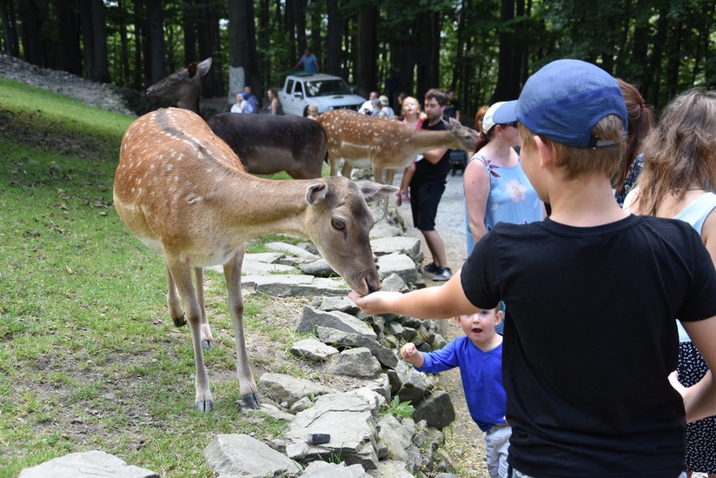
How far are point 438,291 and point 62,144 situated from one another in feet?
40.3

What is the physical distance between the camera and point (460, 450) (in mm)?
5719

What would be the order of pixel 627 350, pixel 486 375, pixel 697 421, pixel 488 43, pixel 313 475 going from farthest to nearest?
pixel 488 43 → pixel 486 375 → pixel 313 475 → pixel 697 421 → pixel 627 350

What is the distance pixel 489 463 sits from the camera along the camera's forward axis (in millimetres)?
4160

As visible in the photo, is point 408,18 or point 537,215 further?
point 408,18

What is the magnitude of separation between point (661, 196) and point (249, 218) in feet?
7.80

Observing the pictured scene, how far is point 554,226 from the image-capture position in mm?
1856

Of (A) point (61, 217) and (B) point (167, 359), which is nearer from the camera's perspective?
(B) point (167, 359)

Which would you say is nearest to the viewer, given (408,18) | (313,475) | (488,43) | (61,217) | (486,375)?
(313,475)

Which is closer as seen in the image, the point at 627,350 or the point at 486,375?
the point at 627,350

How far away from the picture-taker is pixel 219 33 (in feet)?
146

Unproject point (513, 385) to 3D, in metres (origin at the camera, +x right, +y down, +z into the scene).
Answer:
(0.43, 0.40, 2.02)

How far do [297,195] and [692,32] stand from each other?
79.6ft

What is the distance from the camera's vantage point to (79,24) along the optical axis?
34.8 metres

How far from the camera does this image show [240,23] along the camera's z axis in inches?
914

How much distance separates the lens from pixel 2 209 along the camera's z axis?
27.1 feet

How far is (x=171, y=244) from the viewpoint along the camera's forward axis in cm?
455

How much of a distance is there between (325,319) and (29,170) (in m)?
6.62

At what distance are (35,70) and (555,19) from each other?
56.4 feet

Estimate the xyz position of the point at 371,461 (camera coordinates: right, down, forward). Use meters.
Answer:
(0.07, 1.17, 3.83)

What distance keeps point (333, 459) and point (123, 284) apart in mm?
3412

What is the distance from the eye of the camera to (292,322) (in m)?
6.02

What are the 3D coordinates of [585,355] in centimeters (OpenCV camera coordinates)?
(58, 30, 185)
